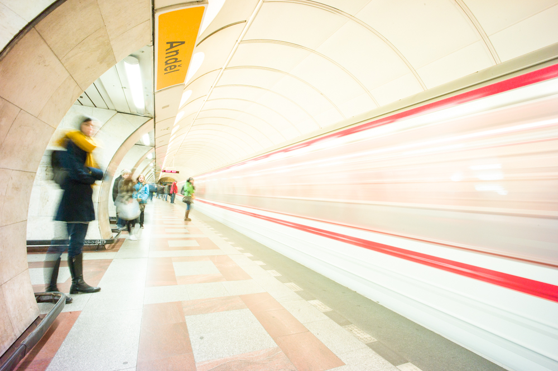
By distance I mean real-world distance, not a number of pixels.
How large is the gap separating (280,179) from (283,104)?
158 inches

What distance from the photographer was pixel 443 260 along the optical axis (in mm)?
2422

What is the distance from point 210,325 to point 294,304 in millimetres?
1119

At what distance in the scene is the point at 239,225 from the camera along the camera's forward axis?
8.94 m

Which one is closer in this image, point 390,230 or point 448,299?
point 448,299

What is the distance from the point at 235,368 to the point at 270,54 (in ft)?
22.7

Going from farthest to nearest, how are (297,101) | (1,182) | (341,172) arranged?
(297,101) > (341,172) > (1,182)

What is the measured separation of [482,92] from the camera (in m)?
2.34

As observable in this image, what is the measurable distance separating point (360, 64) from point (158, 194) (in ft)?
131

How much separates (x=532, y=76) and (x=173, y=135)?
1305 centimetres

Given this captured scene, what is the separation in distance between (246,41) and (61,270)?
5.84 meters

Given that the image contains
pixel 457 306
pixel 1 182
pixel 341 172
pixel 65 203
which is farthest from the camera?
pixel 341 172

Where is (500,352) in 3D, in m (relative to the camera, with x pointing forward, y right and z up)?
(2.03, 1.84, -1.38)

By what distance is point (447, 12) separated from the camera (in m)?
4.39

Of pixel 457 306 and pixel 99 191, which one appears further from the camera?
pixel 99 191

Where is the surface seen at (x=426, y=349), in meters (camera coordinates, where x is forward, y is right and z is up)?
(2.37, 1.43, -1.59)

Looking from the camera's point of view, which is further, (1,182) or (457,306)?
(457,306)

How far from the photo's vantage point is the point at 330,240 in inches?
164

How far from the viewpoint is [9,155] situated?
1.80m

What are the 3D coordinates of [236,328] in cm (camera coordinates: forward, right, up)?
(247, -43, -145)

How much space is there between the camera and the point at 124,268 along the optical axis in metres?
4.02

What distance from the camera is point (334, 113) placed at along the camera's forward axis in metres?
8.26

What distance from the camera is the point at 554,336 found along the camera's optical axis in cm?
172
